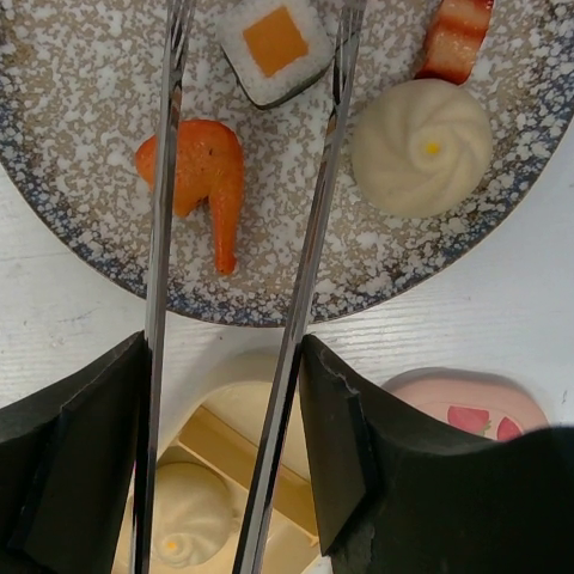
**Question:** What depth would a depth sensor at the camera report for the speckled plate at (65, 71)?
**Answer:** 8.7 inches

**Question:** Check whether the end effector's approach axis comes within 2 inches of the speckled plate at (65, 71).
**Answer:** no

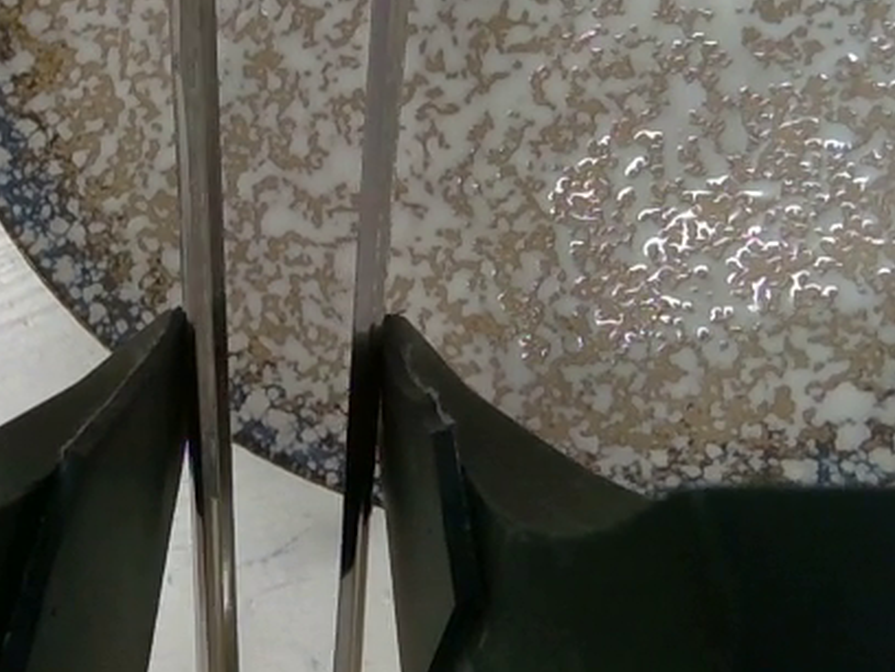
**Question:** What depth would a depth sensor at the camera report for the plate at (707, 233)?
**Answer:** 6.8 inches

